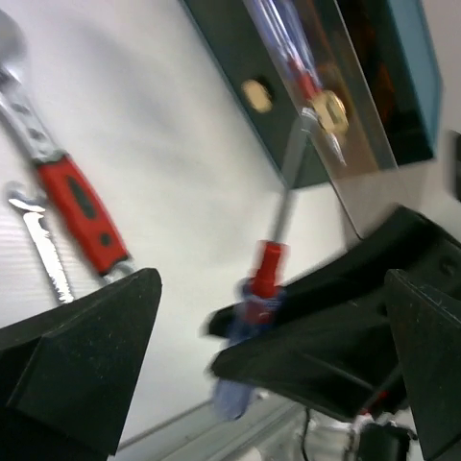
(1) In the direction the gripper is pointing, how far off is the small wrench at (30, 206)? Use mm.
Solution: 115
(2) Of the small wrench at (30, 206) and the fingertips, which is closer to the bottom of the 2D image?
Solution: the fingertips
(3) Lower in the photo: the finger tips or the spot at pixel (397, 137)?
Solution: the finger tips
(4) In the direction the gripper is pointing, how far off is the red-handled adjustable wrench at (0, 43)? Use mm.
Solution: 199
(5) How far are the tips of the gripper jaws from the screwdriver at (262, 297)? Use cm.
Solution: 2.4
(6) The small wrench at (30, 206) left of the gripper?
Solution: yes
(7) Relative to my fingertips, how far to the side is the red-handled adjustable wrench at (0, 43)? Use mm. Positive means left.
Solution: 203
